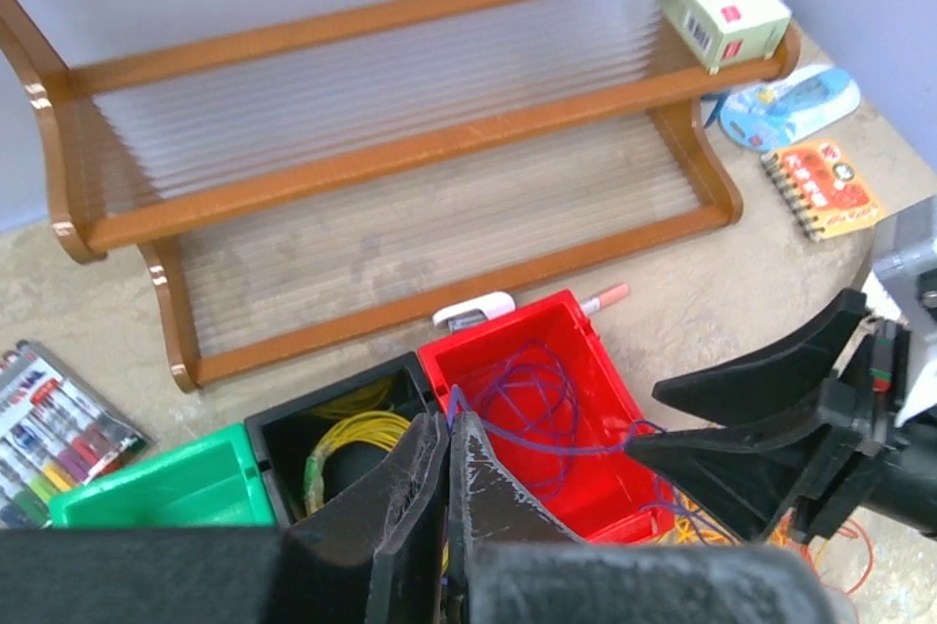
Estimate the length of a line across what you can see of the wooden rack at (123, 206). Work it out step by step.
Actual span ≈ 50.9 cm
Edge pixels: (48, 194), (738, 194)
Span in the image = 738 − 48 = 690 px
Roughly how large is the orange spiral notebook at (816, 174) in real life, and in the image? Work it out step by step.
Actual span ≈ 10.2 cm
Edge pixels: (797, 144), (852, 231)
Span in the image = √((852 − 797)² + (231 − 144)²) = 103 px
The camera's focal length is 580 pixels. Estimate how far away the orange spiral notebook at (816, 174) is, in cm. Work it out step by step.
Distance = focal length × actual span / span in the image = 580 × 10.2 / 103 = 57.4 cm
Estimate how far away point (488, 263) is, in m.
0.517
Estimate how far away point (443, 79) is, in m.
0.487
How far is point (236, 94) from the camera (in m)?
0.419
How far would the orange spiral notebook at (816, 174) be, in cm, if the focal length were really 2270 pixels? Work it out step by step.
Distance = focal length × actual span / span in the image = 2270 × 10.2 / 103 = 224.8 cm
